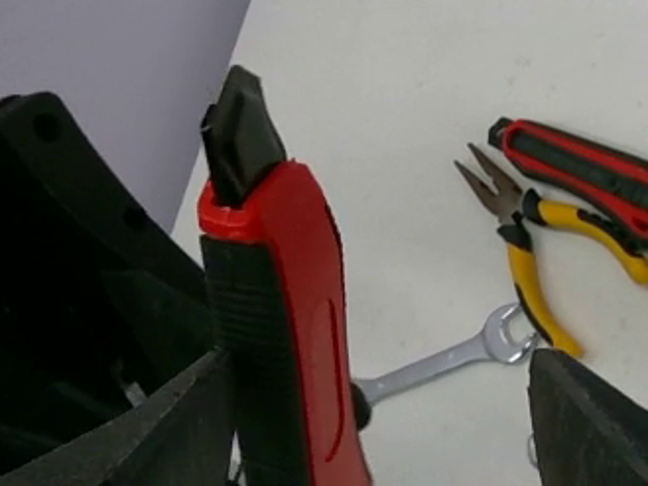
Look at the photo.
Q1. Of the knife seen at (286,363) and pixel (109,61), which lies nearer to the camera?
A1. The knife seen at (286,363) and pixel (109,61) differ in depth, and the closer of them is the knife seen at (286,363).

Q2. Of pixel (213,87) and pixel (290,290), which lies nearer to the camera?
A2. Pixel (213,87) and pixel (290,290) differ in depth, and the closer of them is pixel (290,290).

Q3. Of pixel (473,288) and pixel (117,376), which lies nearer to the camera?
A3. Pixel (473,288) and pixel (117,376) differ in depth, and the closer of them is pixel (117,376).

Q4. Of pixel (337,418) and pixel (515,128), which lies nearer to the camera?
A4. Pixel (337,418) and pixel (515,128) differ in depth, and the closer of them is pixel (337,418).

Q5. dist pixel (117,376) to pixel (213,87) (inches)?
A5. A string stretched from pixel (117,376) to pixel (213,87) would measure 24.9 inches.

Q6. Estimate the true distance between the knife seen at (286,363) and pixel (515,128). (Unit: inches)
A6. The knife seen at (286,363) and pixel (515,128) sit about 13.7 inches from each other.

